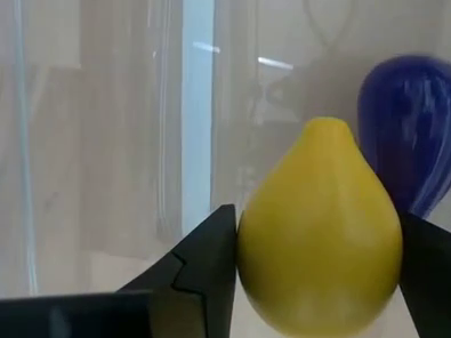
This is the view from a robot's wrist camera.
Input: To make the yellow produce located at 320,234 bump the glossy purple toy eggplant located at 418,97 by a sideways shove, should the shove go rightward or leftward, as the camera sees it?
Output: Rightward
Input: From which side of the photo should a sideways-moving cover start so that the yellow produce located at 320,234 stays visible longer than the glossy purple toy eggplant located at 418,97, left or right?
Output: Right
